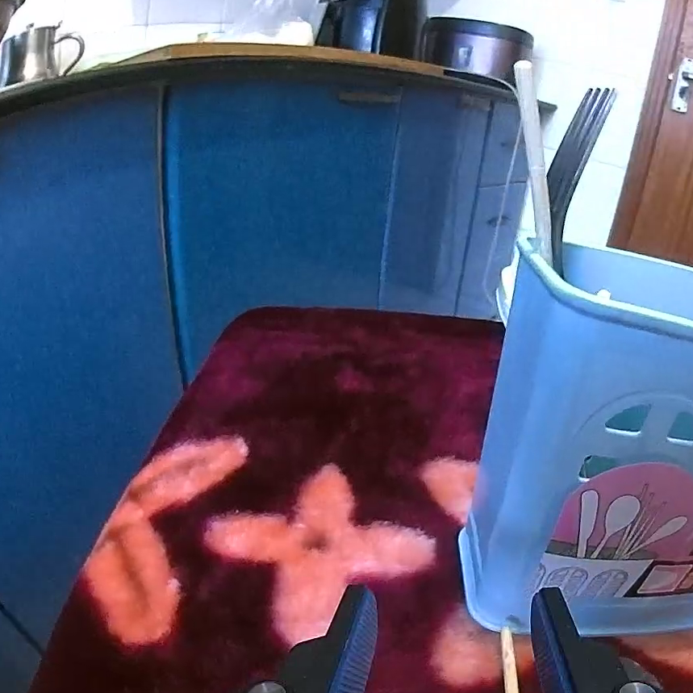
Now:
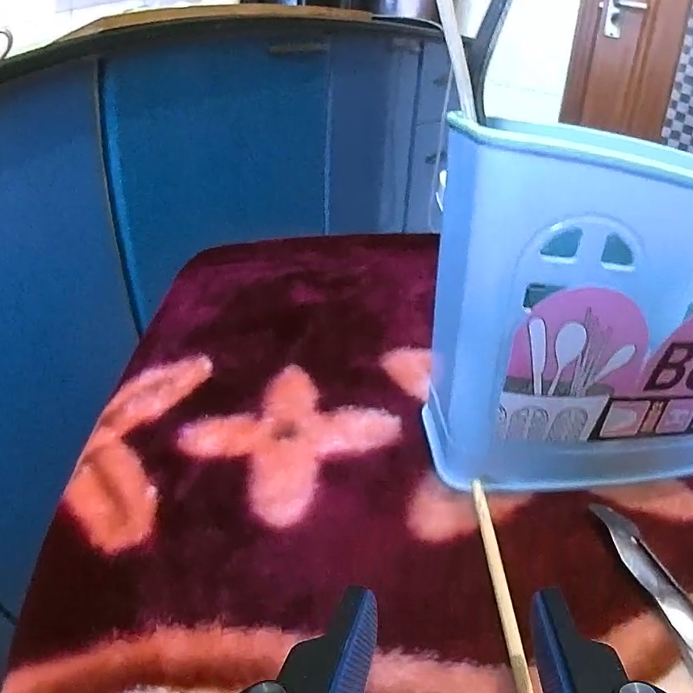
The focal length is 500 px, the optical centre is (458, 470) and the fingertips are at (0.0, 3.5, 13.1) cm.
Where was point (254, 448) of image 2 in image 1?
[282, 556]
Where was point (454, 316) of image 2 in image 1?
[505, 468]
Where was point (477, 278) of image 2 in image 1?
[535, 438]
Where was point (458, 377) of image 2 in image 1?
[501, 521]
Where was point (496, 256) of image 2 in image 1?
[558, 422]
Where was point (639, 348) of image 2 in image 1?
[691, 520]
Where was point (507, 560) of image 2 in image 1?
out of view
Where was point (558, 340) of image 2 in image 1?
[610, 511]
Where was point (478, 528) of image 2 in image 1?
[501, 674]
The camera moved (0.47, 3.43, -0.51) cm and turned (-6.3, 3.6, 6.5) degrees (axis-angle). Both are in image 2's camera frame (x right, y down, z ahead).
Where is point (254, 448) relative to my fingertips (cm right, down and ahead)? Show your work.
Match in image 1: (282, 556)
Lens distortion: too large to triangulate
Estimated depth ≈ 21.2 cm
Right of the camera ≈ -9.2 cm
Down from the camera ≈ -1.0 cm
Offset = (right, down, depth) - fingertips = (-9.2, -1.0, 21.2) - (0.0, 3.5, 13.1) = (-9.2, -4.5, 8.1) cm
Is that point where the fingertips would close? no
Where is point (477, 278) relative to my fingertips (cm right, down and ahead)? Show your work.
Match in image 1: (535, 438)
Lens distortion: too large to triangulate
Estimated depth ≈ 14.7 cm
Right of the camera ≈ 0.6 cm
Down from the camera ≈ -6.0 cm
Offset = (right, down, depth) - fingertips = (0.6, -6.0, 14.7) - (0.0, 3.5, 13.1) = (0.6, -9.5, 1.6) cm
Is that point where the fingertips would close? no
